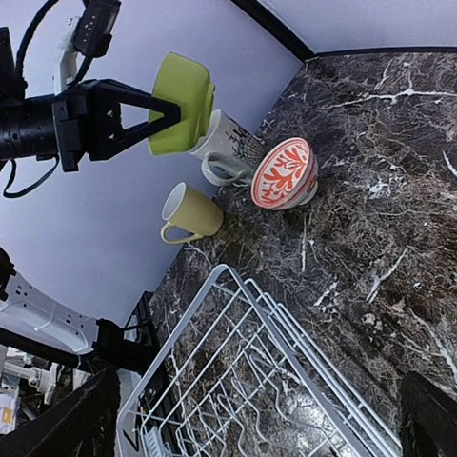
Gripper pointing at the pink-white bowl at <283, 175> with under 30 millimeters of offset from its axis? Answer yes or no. No.
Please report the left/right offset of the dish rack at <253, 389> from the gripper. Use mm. 8 millimeters left.
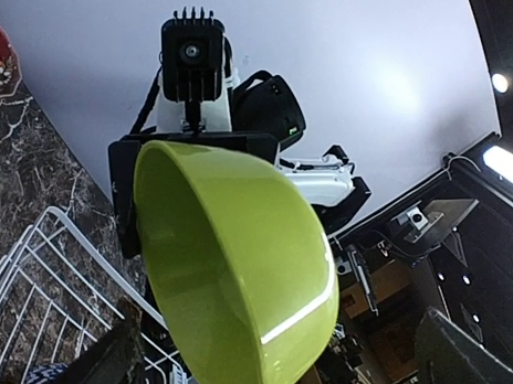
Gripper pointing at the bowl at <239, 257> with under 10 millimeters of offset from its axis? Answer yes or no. No.
